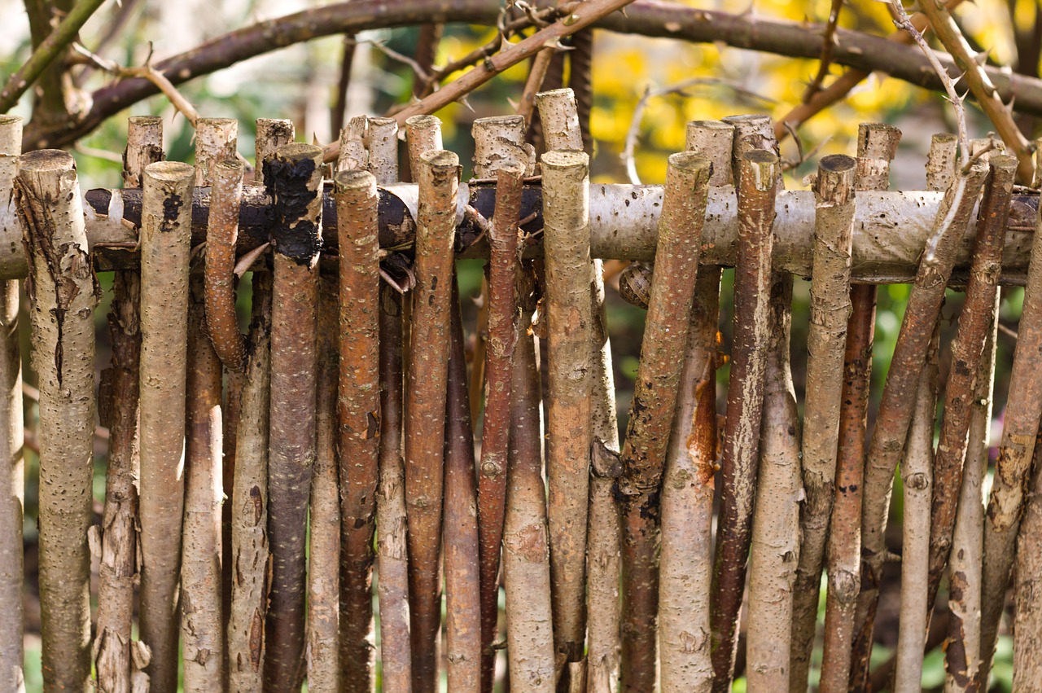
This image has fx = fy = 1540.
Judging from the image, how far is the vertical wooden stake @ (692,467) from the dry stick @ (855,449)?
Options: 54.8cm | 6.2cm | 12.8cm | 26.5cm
12.8cm
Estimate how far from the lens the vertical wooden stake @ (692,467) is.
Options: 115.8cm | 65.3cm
115.8cm
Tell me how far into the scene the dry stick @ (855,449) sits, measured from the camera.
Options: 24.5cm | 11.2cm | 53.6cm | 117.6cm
117.6cm
